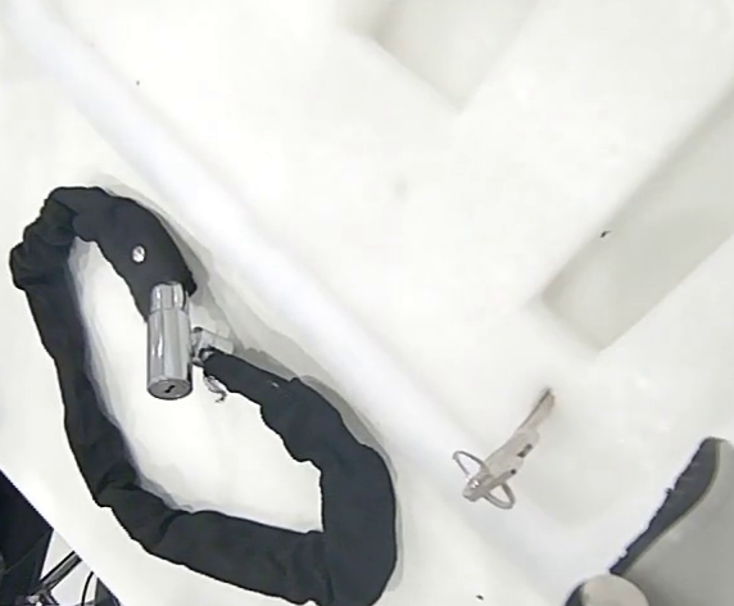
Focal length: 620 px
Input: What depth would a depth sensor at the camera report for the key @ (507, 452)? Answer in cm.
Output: 17.0
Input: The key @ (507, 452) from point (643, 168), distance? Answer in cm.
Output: 7.9
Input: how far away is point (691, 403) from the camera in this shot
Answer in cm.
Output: 15.6
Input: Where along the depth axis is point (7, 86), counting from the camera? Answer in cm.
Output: 32.4
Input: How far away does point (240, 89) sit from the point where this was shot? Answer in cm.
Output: 20.9
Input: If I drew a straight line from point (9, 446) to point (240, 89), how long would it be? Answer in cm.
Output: 32.1
